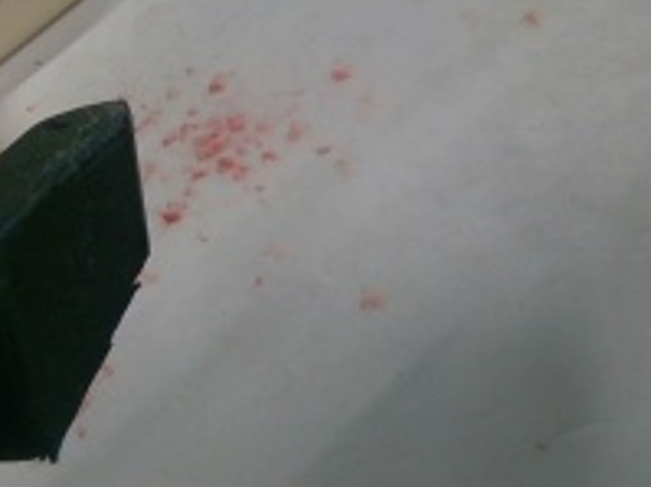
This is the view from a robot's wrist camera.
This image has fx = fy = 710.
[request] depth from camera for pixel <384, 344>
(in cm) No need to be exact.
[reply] Approximately 13 centimeters.
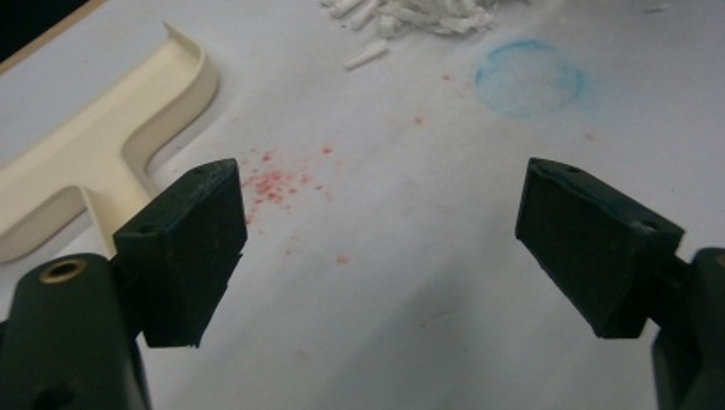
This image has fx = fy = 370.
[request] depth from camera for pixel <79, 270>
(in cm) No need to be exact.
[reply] Approximately 7 centimeters.
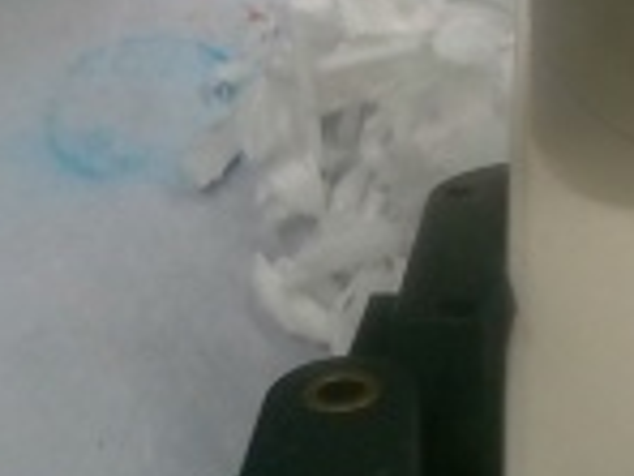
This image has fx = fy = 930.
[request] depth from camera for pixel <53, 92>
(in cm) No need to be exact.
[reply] Approximately 24 centimeters.
